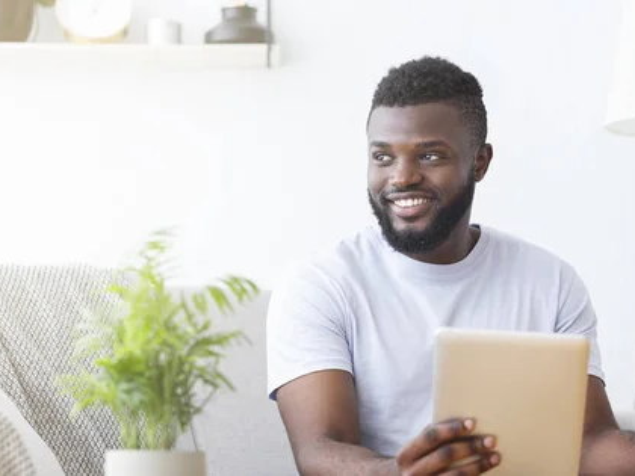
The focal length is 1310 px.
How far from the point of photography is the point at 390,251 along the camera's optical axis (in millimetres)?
2154

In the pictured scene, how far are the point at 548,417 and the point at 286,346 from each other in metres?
0.55

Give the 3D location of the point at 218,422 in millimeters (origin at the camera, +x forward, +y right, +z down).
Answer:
(2407, -182, 339)

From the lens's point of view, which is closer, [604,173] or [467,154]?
[467,154]

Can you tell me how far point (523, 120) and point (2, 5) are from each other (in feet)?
4.49

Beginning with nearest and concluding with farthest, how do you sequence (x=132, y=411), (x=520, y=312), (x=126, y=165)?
1. (x=132, y=411)
2. (x=520, y=312)
3. (x=126, y=165)

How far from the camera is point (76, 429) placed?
2.23 meters

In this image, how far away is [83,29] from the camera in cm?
329

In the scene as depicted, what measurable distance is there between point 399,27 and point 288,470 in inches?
57.4

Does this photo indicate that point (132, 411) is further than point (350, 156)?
No

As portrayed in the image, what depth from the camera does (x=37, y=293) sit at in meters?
2.35

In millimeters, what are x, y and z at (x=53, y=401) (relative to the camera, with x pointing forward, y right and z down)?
(2245, -450, 279)

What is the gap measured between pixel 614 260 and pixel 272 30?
109 centimetres

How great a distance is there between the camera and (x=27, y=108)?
133 inches

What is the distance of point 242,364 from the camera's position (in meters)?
2.46

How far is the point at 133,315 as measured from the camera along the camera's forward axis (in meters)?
1.22

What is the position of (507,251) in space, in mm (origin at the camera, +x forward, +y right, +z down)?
(2206, 321, 23)

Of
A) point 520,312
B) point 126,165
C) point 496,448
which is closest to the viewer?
point 496,448

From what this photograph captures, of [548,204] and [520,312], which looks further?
[548,204]

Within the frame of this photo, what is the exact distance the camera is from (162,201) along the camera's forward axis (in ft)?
11.1

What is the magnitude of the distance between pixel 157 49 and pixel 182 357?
2.13 m

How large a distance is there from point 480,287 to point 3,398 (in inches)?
30.2

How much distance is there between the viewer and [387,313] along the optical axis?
81.7 inches
